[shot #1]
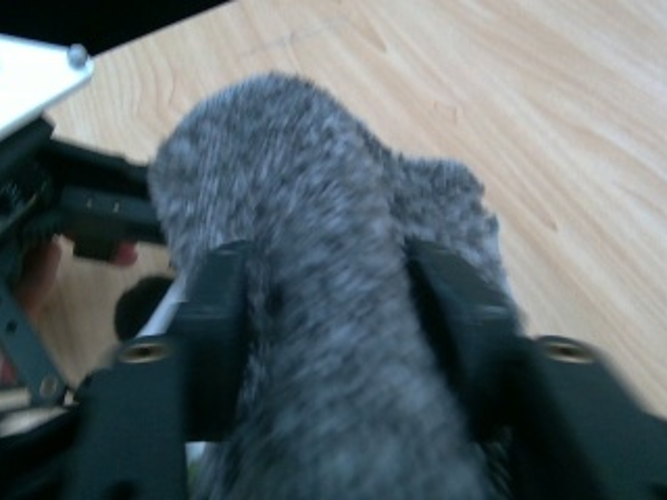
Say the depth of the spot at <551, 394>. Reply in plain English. Roughly 6.5 cm from the viewpoint.
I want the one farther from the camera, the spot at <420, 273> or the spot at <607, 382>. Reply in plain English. The spot at <420, 273> lies farther out.
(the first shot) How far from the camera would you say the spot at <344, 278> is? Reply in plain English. It's 8.4 cm away.
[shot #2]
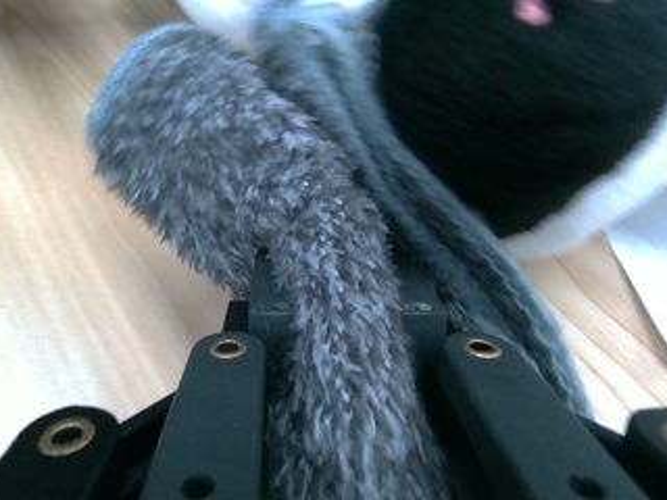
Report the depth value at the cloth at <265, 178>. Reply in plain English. Roughly 9.4 cm.
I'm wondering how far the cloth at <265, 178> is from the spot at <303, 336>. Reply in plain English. My estimate is 3.5 cm.
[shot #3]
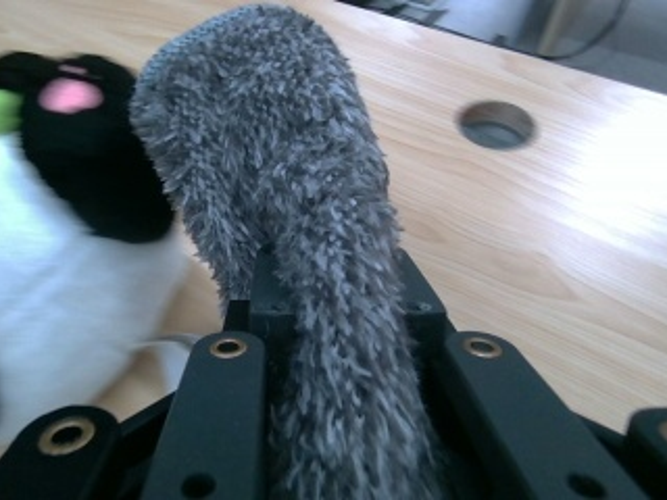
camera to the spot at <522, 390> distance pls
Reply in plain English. I'd say 6.6 cm.
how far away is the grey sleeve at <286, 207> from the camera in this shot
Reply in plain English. 9.2 cm.
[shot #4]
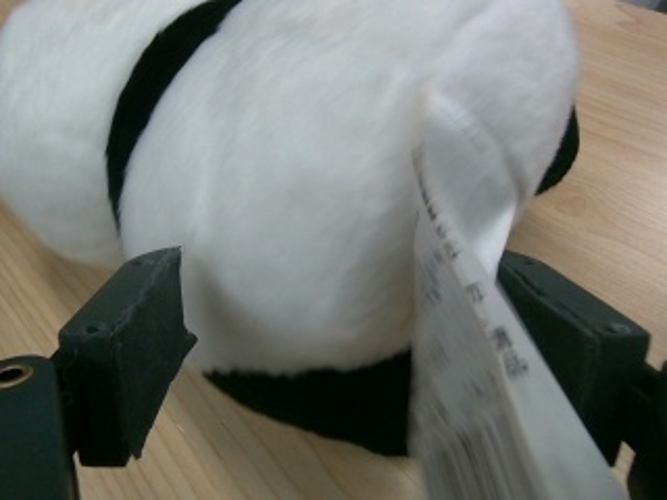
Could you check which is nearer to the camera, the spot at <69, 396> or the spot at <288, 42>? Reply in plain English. The spot at <69, 396> is closer.
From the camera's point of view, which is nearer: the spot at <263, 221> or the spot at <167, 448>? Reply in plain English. The spot at <263, 221> is in front.
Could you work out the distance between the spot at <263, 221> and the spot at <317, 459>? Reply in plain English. Around 10.2 cm, point to point.
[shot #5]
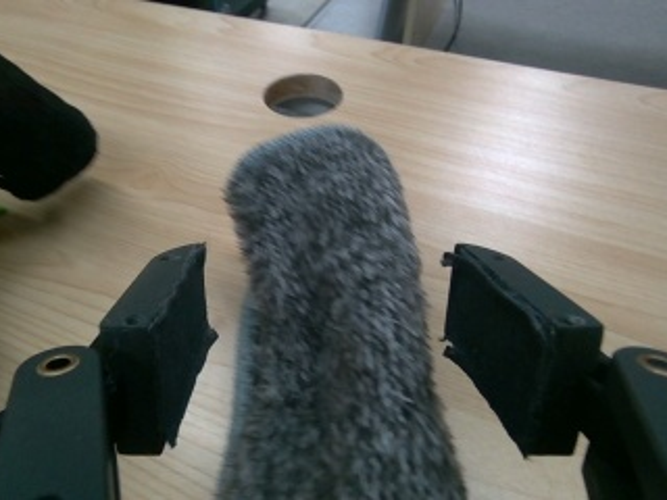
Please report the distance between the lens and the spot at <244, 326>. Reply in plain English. It's roughly 17.5 cm from the lens.
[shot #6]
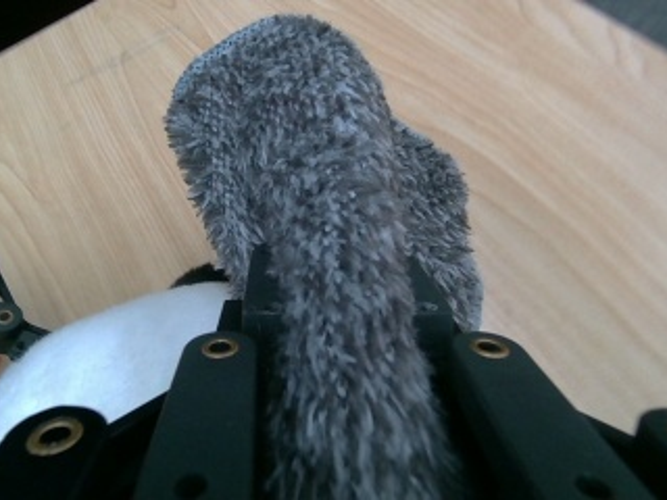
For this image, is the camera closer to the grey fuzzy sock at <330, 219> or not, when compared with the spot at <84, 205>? Yep
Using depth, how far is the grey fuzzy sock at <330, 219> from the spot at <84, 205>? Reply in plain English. 22.4 cm
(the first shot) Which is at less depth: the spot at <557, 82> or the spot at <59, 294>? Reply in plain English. The spot at <59, 294>, it seems.
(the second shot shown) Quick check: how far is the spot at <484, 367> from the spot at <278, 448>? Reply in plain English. Around 3.4 cm, point to point.
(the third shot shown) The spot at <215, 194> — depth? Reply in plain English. 10.5 cm from the camera.
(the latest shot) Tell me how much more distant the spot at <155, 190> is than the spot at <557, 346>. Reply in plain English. It's 5.0 cm deeper.
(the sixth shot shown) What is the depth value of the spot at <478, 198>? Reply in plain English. Approximately 23.7 cm.
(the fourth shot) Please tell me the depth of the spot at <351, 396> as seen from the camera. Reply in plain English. The spot at <351, 396> sits about 16.7 cm away.
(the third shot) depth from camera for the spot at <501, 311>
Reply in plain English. It's roughly 22.8 cm from the lens.
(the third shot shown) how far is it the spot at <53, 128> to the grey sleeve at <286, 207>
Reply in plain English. It comes to 8.7 cm.
